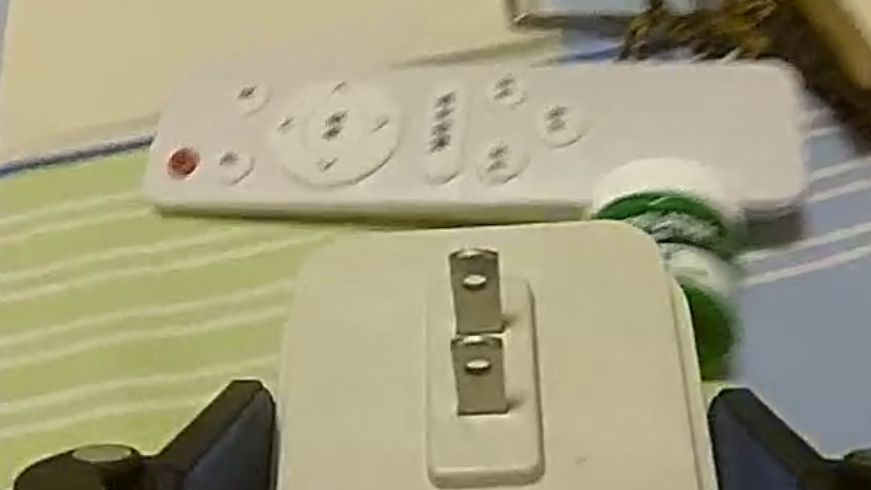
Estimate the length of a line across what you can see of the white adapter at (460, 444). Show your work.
Actual size ≈ 5.4 cm
Endpoints: (278, 451), (707, 435)
Apparent size = √((707 - 278)² + (451 - 435)²) = 429 px
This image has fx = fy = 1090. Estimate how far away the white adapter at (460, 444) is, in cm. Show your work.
Distance = focal length · actual size / apparent size = 1090 · 5.4 / 429 = 13.7 cm
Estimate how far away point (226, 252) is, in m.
0.230
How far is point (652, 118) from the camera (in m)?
0.232
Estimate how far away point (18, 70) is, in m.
0.267
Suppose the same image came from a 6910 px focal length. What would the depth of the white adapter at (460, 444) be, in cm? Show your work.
Distance = focal length · actual size / apparent size = 6910 · 5.4 / 429 = 87.0 cm
